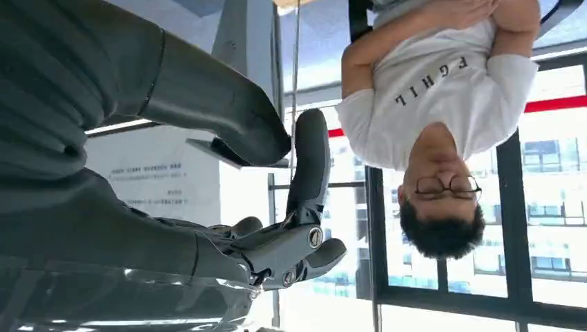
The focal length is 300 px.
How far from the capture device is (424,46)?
78.0cm

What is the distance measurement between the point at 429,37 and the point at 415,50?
0.044 m

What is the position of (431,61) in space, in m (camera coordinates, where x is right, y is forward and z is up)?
(0.359, 0.777, 0.280)

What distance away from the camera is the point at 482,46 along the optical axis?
76.7 centimetres

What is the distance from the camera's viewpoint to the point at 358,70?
85.8 centimetres

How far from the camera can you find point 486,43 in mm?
768

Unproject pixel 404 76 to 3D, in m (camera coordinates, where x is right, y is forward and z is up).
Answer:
(0.294, 0.792, 0.244)

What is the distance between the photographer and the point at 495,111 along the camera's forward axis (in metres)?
0.741

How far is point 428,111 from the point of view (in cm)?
76.5

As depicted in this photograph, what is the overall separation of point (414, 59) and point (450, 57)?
0.280ft

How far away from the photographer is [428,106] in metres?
0.765

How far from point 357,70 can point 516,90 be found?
1.297 feet

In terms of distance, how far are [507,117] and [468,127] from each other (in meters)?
0.095

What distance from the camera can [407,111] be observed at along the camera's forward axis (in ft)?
2.579
